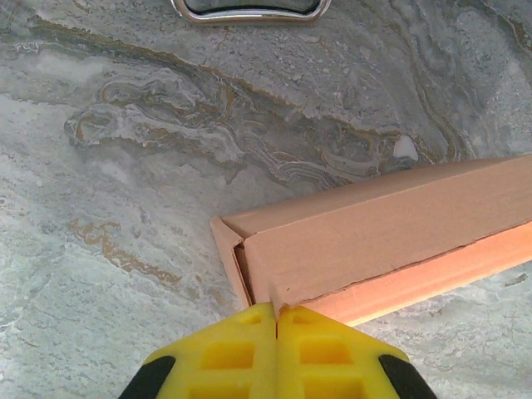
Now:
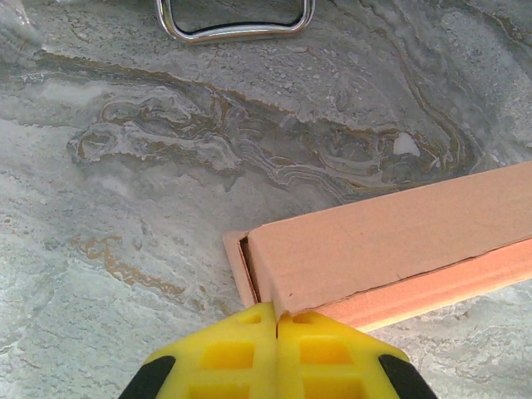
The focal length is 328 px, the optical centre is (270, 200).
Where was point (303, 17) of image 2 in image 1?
[320, 6]
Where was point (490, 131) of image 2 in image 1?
[487, 140]
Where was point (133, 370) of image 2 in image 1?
[128, 351]
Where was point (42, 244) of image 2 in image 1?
[39, 227]
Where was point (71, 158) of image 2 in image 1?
[68, 139]
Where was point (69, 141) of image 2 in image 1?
[67, 121]
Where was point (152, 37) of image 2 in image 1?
[158, 12]
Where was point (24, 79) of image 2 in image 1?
[17, 48]
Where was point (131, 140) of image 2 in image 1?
[133, 125]
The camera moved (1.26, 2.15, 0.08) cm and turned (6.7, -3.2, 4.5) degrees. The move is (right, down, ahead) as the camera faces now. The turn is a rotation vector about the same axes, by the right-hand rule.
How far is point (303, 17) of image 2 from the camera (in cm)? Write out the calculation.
Same point in image 1: (320, 6)
Lens distortion: small
Without the rotation = (320, 6) rotated by (-6.7, 3.2, -4.5) degrees = (322, 49)
Shift in y = 49 - 17 = 32 px
Pixels from centre = 49 - 200 = -151 px
Depth = (focal length * move down - pixels from centre * move ahead) / shift = (328 * 2.15 - (-151) * 0.08) / 32 = (705.2 - (-12.08)) / 32 = 717.28 / 32 = 22.4 cm
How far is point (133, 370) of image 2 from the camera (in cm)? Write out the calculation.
Same point in image 1: (128, 351)
Lens distortion: small
Without the rotation = (128, 351) rotated by (-6.7, 3.2, -4.5) degrees = (155, 407)
Shift in y = 407 - 370 = 37 px
Pixels from centre = 407 - 200 = 207 px
Depth = (focal length * move down - pixels from centre * move ahead) / shift = (328 * 2.15 - 207 * 0.08) / 37 = (705.2 - 16.56) / 37 = 688.64 / 37 = 18.6 cm
